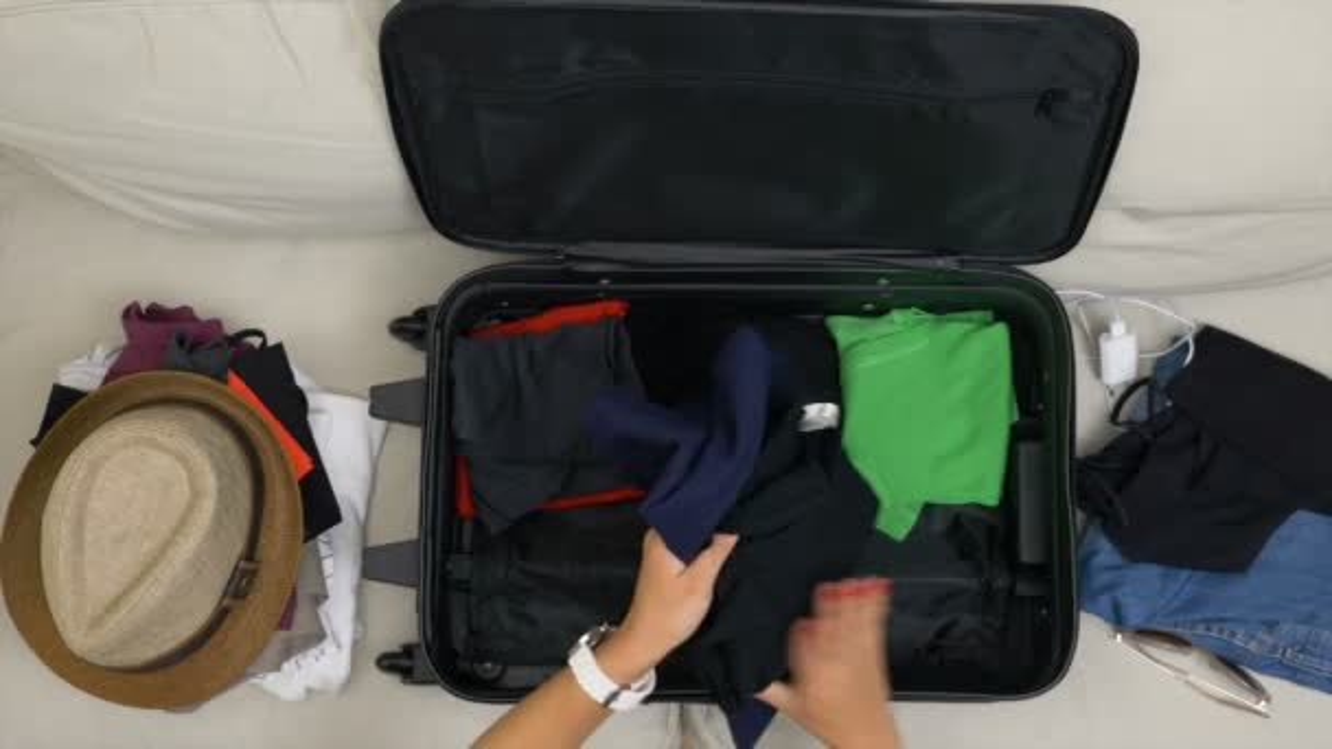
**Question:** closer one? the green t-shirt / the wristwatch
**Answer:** the wristwatch

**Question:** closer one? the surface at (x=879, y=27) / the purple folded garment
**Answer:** the surface at (x=879, y=27)

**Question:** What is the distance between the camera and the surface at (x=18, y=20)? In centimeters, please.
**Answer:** 95.8 cm

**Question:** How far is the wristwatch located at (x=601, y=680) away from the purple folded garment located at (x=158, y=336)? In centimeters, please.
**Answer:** 48.8 cm

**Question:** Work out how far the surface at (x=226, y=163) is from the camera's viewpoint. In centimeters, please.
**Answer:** 103.3 cm

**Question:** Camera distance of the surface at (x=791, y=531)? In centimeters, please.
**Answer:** 93.2 cm

